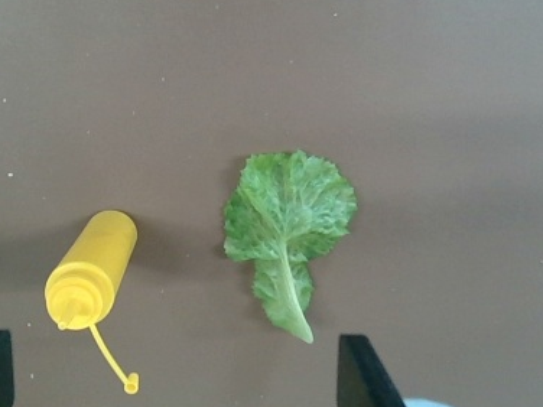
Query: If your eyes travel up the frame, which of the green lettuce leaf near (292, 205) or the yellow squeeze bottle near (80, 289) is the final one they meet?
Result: the green lettuce leaf
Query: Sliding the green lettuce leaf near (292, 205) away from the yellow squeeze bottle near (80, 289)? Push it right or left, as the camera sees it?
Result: right
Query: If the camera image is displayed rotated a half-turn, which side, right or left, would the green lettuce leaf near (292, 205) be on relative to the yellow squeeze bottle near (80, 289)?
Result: left
